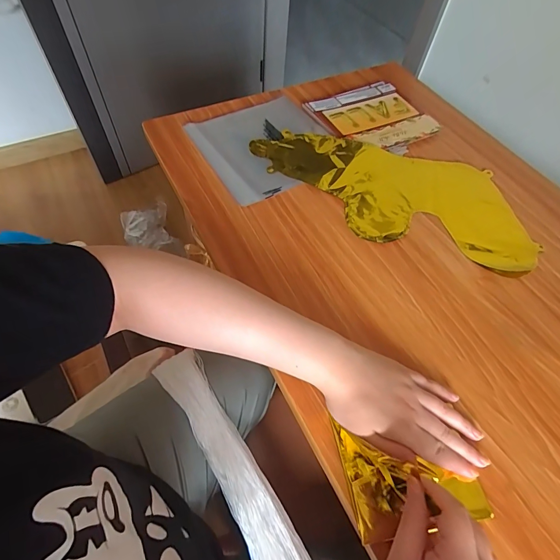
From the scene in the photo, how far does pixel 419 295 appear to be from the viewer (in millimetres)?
438

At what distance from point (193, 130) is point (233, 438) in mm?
486

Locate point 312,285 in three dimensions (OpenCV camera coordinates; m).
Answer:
(0.041, 0.007, 0.445)

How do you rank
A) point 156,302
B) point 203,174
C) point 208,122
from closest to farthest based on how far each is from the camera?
point 156,302
point 203,174
point 208,122

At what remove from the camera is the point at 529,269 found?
471mm

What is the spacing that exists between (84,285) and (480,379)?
40.9cm

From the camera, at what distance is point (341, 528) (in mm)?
524

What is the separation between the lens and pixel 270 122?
604mm

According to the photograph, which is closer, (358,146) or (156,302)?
(156,302)

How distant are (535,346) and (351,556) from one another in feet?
1.248

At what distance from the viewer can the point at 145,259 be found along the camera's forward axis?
0.326 metres

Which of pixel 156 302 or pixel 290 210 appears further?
pixel 290 210

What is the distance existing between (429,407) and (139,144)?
5.719ft

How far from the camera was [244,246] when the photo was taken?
0.472 m

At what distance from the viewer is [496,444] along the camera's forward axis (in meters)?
0.353

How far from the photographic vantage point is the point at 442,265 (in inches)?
18.25

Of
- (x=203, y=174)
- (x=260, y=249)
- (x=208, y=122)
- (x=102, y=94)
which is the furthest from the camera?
(x=102, y=94)

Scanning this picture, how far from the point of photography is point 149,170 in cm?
158.2

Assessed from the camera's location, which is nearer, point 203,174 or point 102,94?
point 203,174

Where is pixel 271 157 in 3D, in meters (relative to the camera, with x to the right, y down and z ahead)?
(-0.013, -0.195, 0.556)

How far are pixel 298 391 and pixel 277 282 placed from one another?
144mm

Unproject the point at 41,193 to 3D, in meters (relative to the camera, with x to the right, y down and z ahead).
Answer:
(-1.119, -0.404, 1.638)

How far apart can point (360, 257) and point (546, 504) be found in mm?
313
